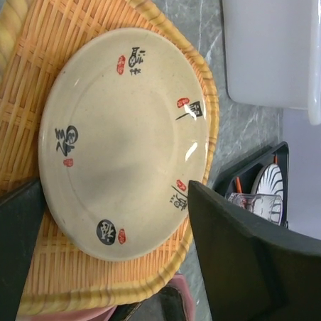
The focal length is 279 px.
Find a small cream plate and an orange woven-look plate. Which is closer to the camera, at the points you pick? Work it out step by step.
Small cream plate: pixel (124, 140), depth ≈ 18.5 cm
Orange woven-look plate: pixel (8, 122), depth ≈ 13.0 cm
Compare the depths: 13.0 < 18.5
Closer to the camera: orange woven-look plate
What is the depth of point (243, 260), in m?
0.076
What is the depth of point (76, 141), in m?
0.161
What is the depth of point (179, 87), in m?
0.214
